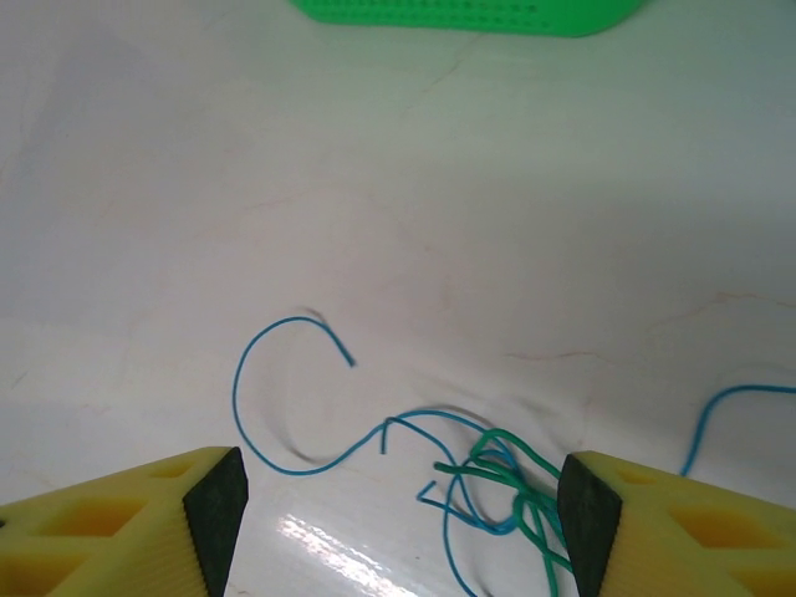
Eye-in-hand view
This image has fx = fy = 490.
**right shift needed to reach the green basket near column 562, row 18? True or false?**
true

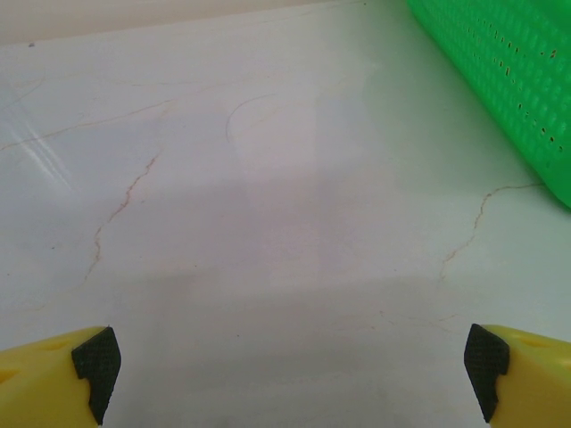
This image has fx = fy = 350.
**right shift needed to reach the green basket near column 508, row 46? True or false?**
true

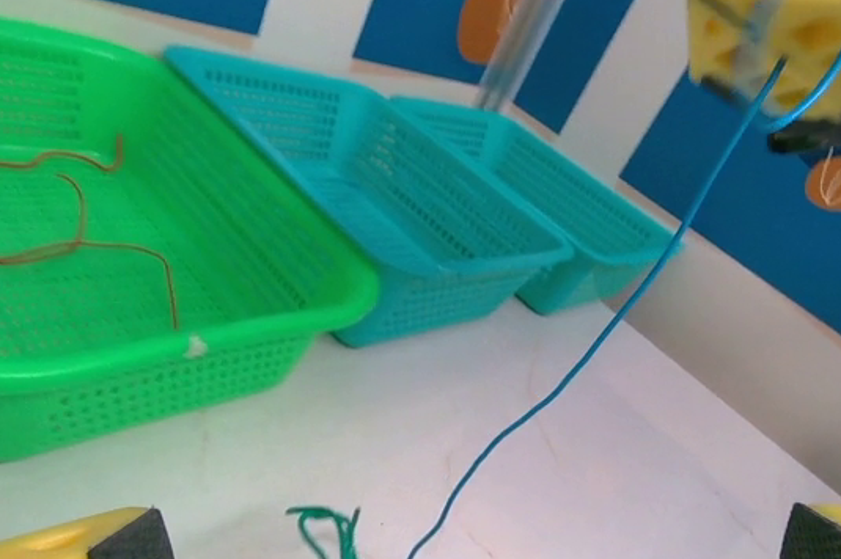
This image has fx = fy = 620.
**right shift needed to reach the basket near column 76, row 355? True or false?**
false

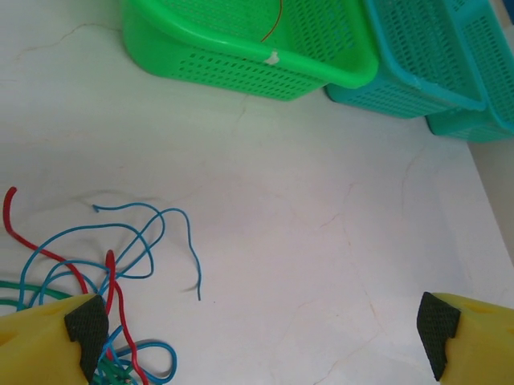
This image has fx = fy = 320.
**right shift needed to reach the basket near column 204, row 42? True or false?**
false

